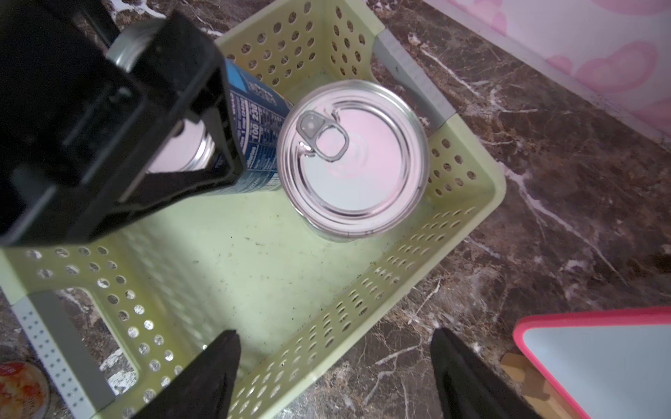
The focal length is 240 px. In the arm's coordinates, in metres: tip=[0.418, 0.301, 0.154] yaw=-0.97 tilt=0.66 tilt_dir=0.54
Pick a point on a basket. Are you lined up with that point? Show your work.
Basket: pixel (236, 261)
Going straight down, the gripper lands at: (327, 295)
Error right in the picture ≈ -0.089 m
Error up in the picture ≈ 0.029 m
Picture right, in the arm's axes = (cos(yaw), sin(yaw)) = (cos(-0.97), sin(-0.97)) = (0.565, -0.825)
Picture up, in the arm's axes = (-sin(yaw), cos(yaw)) = (0.825, 0.565)
Move = error right · picture right + error up · picture up = -0.089 · (0.565, -0.825) + 0.029 · (0.825, 0.565) = (-0.026, 0.090) m
Goal = tip + move = (0.418, 0.301) + (-0.026, 0.090) = (0.392, 0.391) m
Length of the move = √((-0.026)² + 0.090²) = 0.094 m
Lined up (within 0.02 m)? 0.094 ≥ 0.02, so no
